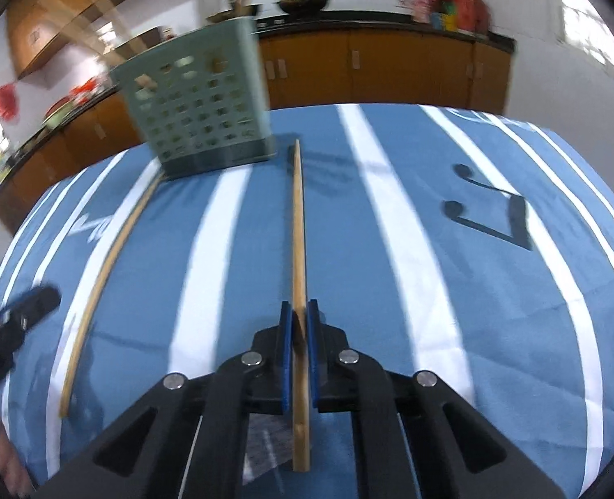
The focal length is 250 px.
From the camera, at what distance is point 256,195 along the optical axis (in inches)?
7.87

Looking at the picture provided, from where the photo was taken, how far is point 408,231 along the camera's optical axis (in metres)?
0.159

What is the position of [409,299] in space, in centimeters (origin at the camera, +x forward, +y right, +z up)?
(12.9, 5.6, -2.7)

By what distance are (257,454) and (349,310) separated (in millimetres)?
87

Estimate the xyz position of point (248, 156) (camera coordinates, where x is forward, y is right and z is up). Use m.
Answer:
(0.231, -0.057, 0.091)

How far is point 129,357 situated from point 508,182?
0.346 meters

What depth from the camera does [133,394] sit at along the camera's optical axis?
0.336ft

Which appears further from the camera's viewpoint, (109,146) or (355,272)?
(109,146)

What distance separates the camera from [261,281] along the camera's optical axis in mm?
146

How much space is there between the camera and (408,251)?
149mm

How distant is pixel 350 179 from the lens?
0.201 m

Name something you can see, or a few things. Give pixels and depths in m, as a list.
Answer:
- small patterned paper scrap (265,448): 0.087 m

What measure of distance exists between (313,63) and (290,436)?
1.372 meters

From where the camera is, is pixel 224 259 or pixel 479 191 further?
pixel 479 191

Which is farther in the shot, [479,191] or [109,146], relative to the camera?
[109,146]

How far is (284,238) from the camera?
0.166 metres

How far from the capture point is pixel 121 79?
5.43 inches

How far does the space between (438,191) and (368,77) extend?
4.142 ft
